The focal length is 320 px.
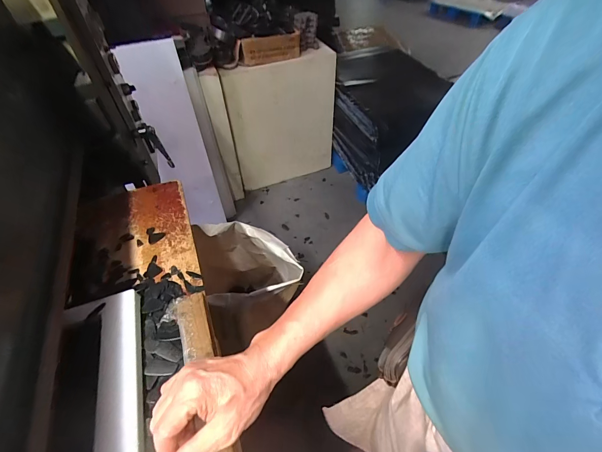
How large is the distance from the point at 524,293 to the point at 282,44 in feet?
5.055

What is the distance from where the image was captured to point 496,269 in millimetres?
221

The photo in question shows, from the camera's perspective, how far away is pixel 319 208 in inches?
70.93

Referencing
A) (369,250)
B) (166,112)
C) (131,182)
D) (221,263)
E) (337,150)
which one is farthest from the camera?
(337,150)

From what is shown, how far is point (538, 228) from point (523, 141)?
58 mm

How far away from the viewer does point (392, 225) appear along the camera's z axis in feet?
1.117

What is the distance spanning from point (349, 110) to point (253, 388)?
1546 mm

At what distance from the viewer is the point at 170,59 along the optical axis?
1.267 m

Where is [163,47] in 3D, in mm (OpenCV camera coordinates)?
(-537, -695, 1228)

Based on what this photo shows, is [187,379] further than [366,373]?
No

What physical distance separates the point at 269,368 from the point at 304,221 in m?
1.434

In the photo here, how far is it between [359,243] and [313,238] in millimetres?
1296

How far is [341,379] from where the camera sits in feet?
3.958

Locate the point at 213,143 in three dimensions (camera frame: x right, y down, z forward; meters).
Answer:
(-0.446, -0.420, 1.616)

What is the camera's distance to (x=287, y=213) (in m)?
1.787

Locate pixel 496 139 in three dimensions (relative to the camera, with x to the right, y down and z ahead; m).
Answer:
(0.137, -0.060, 0.221)

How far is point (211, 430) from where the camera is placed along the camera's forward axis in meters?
0.290

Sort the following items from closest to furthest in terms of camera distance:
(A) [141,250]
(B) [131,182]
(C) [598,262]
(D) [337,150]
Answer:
1. (C) [598,262]
2. (A) [141,250]
3. (B) [131,182]
4. (D) [337,150]

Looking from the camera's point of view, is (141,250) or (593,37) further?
(141,250)

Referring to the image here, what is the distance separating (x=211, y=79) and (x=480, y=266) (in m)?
1.469

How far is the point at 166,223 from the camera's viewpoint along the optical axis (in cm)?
54.8

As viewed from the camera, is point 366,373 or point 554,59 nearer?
point 554,59

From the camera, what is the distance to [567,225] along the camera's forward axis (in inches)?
7.05
